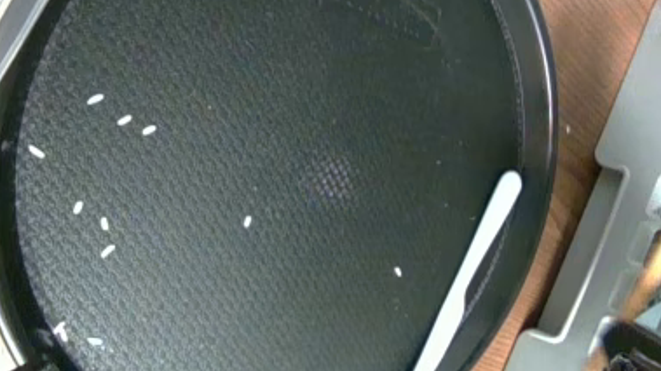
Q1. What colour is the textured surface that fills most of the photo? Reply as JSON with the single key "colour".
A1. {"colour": "black"}

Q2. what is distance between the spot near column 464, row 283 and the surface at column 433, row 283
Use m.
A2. 0.027

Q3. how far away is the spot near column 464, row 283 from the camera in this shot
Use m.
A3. 0.403

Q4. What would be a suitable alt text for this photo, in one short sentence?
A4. Small rice-like grains lie scattered beside a slim utensil in a round, shallow pan.

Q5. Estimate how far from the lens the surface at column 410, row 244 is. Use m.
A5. 0.373

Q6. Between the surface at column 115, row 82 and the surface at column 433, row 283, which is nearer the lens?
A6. surface at column 115, row 82

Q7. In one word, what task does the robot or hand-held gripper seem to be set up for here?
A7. Picking

